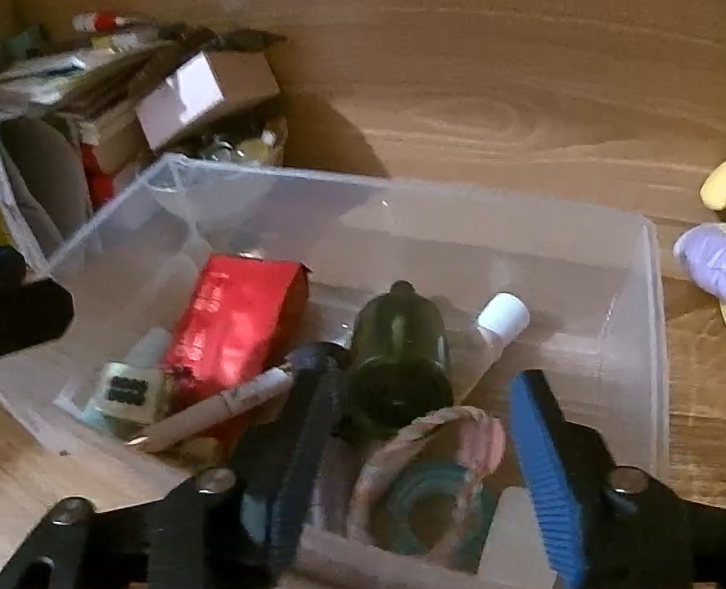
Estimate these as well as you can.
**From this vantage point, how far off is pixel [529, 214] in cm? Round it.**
21cm

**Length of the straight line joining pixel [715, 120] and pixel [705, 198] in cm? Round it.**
5cm

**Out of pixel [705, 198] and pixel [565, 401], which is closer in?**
pixel [565, 401]

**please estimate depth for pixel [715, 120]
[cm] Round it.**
24cm

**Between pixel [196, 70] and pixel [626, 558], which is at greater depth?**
pixel [196, 70]

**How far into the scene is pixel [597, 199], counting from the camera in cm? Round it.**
31cm

